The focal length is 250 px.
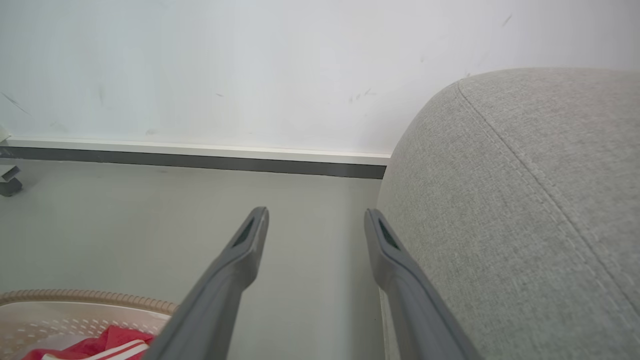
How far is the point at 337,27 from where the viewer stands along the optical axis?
0.404 meters

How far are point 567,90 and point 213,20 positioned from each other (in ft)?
1.618

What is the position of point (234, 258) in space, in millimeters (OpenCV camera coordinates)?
(-28, 19, 80)

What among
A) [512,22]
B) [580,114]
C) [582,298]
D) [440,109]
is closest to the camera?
[582,298]

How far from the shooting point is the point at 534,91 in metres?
0.173

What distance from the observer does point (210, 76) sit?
1.568ft

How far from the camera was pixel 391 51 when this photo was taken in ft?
1.381

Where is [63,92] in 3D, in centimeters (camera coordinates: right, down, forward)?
(-57.9, -24.3, 52.1)

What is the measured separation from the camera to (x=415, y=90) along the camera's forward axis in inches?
18.25

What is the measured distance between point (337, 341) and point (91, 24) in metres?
0.702

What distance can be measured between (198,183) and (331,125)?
0.354 metres

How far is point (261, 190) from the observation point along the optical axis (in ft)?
1.929

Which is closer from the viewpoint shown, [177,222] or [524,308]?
[524,308]

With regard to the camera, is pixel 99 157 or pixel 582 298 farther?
pixel 99 157

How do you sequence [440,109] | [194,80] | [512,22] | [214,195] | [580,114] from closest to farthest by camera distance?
1. [580,114]
2. [440,109]
3. [512,22]
4. [194,80]
5. [214,195]

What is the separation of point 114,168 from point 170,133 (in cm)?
21.2

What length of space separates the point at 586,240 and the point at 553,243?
12 mm

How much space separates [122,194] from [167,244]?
8.60 inches

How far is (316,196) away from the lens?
57.5 centimetres

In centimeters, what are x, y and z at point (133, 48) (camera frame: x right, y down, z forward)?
(-35.5, -29.0, 45.1)

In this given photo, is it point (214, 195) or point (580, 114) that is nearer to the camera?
point (580, 114)

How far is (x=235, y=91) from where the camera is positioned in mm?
496

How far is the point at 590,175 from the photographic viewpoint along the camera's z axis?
0.371 feet
